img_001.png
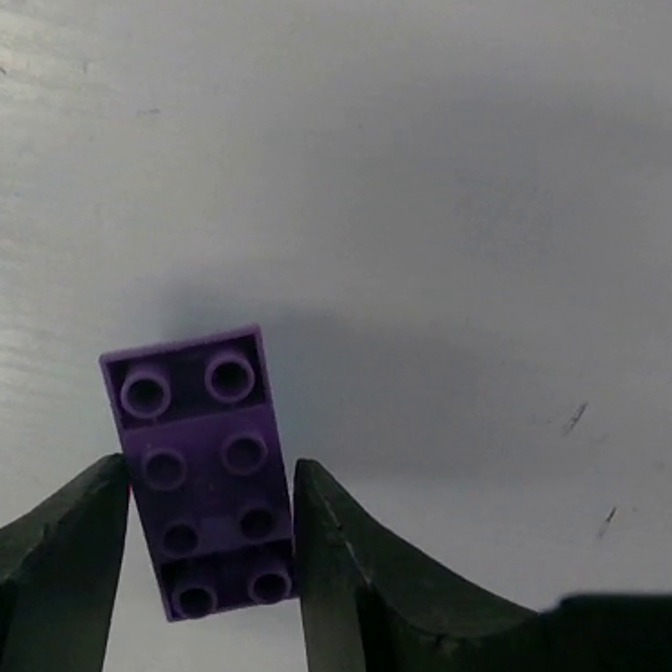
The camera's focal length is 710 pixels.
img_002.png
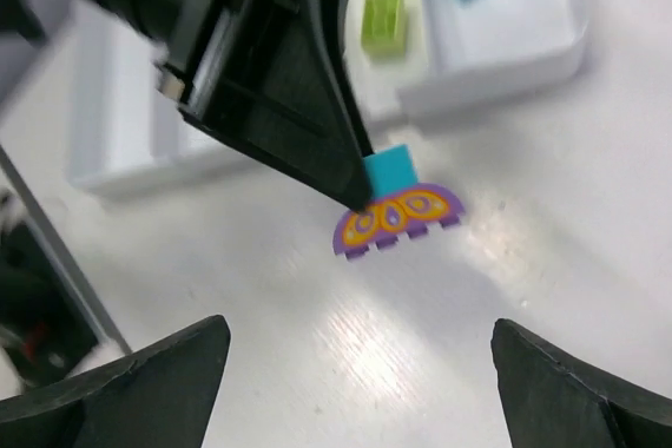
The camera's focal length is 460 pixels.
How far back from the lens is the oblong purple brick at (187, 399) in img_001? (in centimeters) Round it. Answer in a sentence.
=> I'd estimate 14 centimeters.
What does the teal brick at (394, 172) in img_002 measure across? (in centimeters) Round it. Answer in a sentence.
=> I'd estimate 2 centimeters.
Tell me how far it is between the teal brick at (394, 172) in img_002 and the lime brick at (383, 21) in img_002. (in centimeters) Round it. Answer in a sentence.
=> It's about 23 centimeters.
